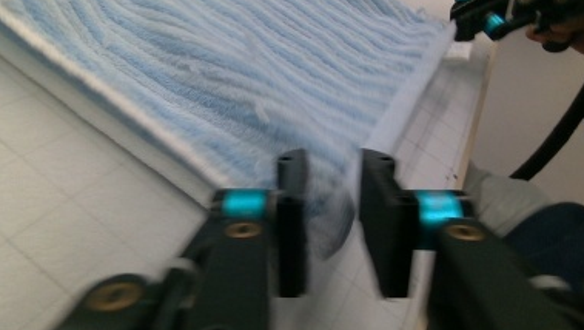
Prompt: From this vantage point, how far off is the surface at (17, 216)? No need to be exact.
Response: 11 centimeters

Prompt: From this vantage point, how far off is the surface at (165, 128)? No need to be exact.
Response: 12 centimeters

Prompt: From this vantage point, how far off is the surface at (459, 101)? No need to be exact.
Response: 25 centimeters

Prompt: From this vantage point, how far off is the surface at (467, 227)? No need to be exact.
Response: 7 centimeters

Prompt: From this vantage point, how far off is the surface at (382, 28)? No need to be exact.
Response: 25 centimeters

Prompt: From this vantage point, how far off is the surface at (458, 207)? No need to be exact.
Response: 8 centimeters

